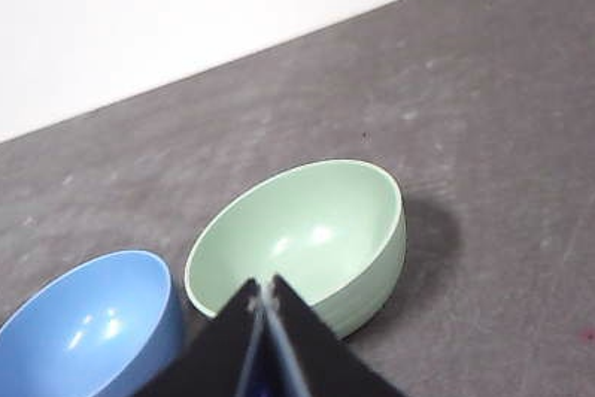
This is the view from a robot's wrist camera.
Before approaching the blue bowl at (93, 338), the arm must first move 117 mm left and 205 mm down.
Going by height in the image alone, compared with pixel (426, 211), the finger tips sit lower.
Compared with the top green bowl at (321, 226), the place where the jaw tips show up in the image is lower.
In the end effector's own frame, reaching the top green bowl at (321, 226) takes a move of 36 mm right, 118 mm down and 268 mm forward.
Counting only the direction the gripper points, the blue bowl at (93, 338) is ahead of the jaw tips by 271 mm.
